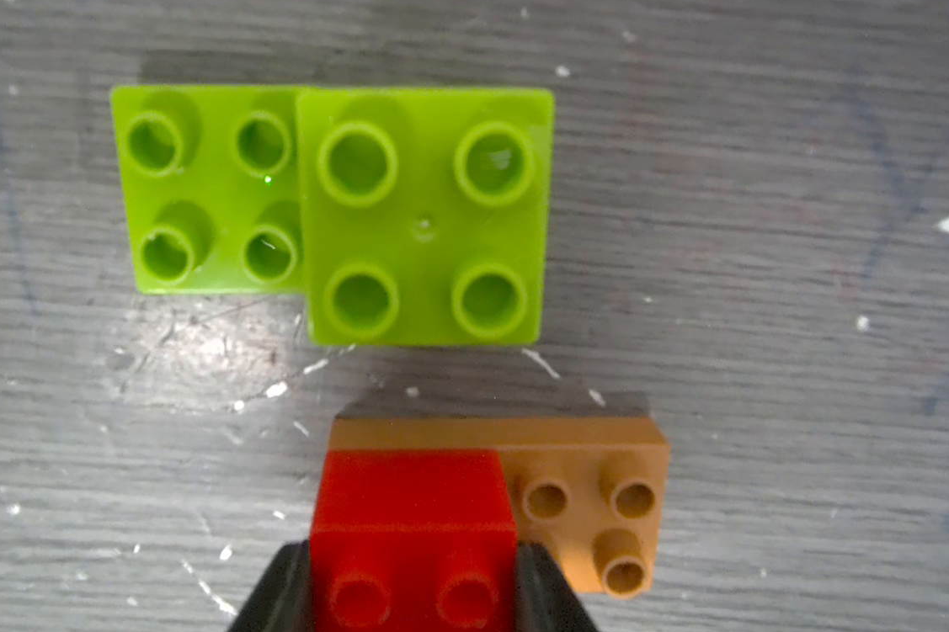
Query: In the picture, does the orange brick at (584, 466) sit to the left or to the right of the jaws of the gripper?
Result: Right
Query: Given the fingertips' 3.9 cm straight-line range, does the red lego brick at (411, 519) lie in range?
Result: Yes
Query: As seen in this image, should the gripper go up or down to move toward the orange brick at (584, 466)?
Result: Up
